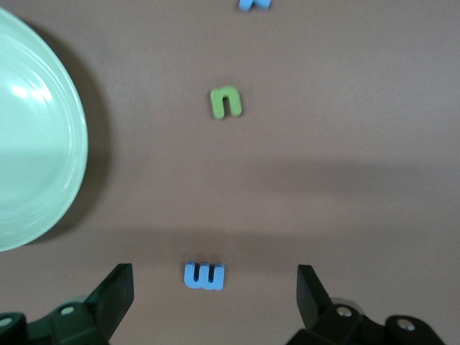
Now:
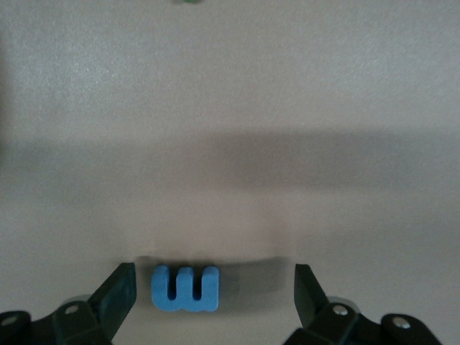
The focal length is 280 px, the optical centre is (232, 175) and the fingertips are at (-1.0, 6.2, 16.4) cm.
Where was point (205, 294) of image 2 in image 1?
[216, 279]
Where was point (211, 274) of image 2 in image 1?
[220, 267]
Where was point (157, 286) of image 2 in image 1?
[187, 271]
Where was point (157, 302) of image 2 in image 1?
[187, 282]
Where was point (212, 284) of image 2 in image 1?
[220, 273]
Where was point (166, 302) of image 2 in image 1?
[192, 282]
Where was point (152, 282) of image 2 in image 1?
[185, 268]
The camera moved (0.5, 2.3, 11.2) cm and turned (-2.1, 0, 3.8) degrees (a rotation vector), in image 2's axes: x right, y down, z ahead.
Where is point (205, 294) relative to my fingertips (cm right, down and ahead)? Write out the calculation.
Match in image 1: (216, 279)
Lens distortion: small
Corrected for the turn = (216, 279) rotated by (2.1, 0, -3.8) degrees = (223, 268)
Parallax in y = 268 − 294 = -26 px
Pixels from centre = 268 − 175 = 93 px
Depth = (focal length × move down − pixels from centre × move ahead) / parallax = (280 × 2.3 − 93 × 11.2) / (-26) = (644 − 1041.6) / (-26) = -397.6 / (-26) = 15.3 cm
Right of the camera = (x − centre x) × depth / focal length = (205 − 232) × 15.3 / 280 = -1.5 cm
Down from the camera = (y − centre y) × depth / focal length = (294 − 175) × 15.3 / 280 = 6.5 cm
Offset = (right, down, depth) − fingertips = (-1.5, 6.5, 15.3) − (-1.0, 6.2, 16.4) = (-0.5, 0.3, -1.1) cm
Between the fingers? yes
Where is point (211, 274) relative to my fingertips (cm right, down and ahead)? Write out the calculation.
Match in image 1: (220, 267)
Lens distortion: small
Corrected for the turn = (220, 267) rotated by (2.1, 0, -3.8) degrees = (226, 256)
Parallax in y = 256 − 274 = -18 px
Pixels from centre = 256 − 175 = 81 px
Depth = (focal length × move down − pixels from centre × move ahead) / parallax = (280 × 2.3 − 81 × 11.2) / (-18) = (644 − 907.2) / (-18) = -263.2 / (-18) = 14.6 cm
Right of the camera = (x − centre x) × depth / focal length = (211 − 232) × 14.6 / 280 = -1.1 cm
Down from the camera = (y − centre y) × depth / focal length = (274 − 175) × 14.6 / 280 = 5.2 cm
Offset = (right, down, depth) − fingertips = (-1.1, 5.2, 14.6) − (-1.0, 6.2, 16.4) = (-0.1, -1.0, -1.8) cm
Between the fingers? maybe
